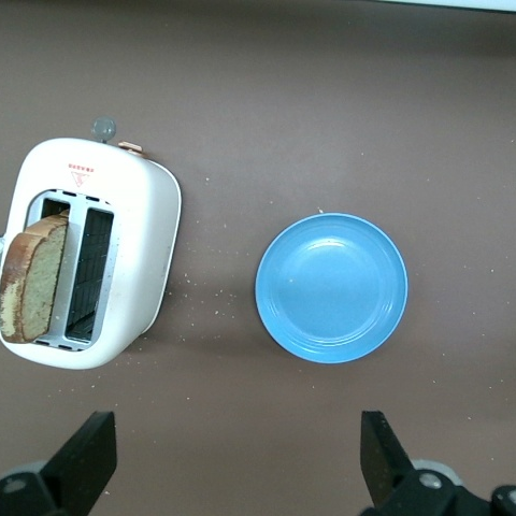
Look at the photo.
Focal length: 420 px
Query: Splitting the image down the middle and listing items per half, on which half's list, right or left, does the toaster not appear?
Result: right
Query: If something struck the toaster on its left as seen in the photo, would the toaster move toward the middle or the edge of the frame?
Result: the middle
